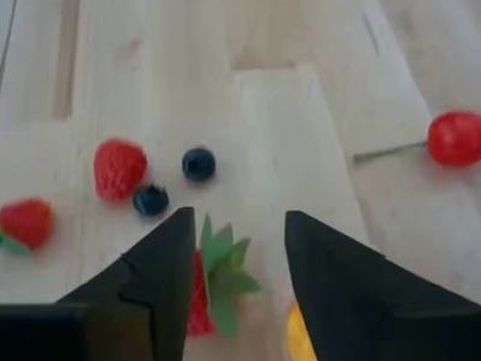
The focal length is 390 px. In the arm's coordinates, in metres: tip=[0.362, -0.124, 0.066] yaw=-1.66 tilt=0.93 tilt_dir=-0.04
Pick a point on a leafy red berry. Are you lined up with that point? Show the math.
Leafy red berry: at (205, 286)
Where the gripper would land, going straight down: (240, 276)
Offset right in the picture ≈ -0.014 m
Offset up in the picture ≈ -0.005 m
Picture right, in the arm's axes = (cos(yaw), sin(yaw)) = (cos(-1.66), sin(-1.66)) = (-0.089, -0.996)
Picture up, in the arm's axes = (-sin(yaw), cos(yaw)) = (0.996, -0.089)
Move = offset right · picture right + offset up · picture up = -0.014 · (-0.089, -0.996) + (-0.005) · (0.996, -0.089) = (-0.004, 0.014) m
New position = tip + move = (0.362, -0.124) + (-0.004, 0.014) = (0.358, -0.110) m
Length of the move = √((-0.004)² + 0.014²) = 0.015 m
Lined up (within 0.02 m)? 0.015 < 0.02, so yes
